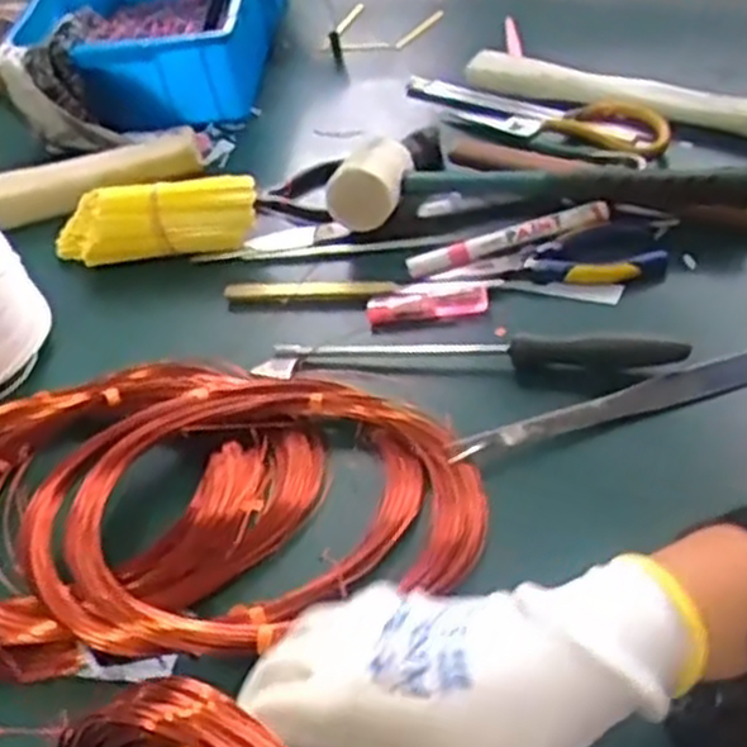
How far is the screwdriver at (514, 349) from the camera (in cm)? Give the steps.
Edges: (273, 352), (690, 352)
Real size parallel to the image plane ≈ 25.4 cm
Apparent size = 690 − 273 = 417 px
Focal length ≈ 1000 px
Distance from the camera = focal length × real size / apparent size = 1000 × 25.4 / 417 = 60.9 cm
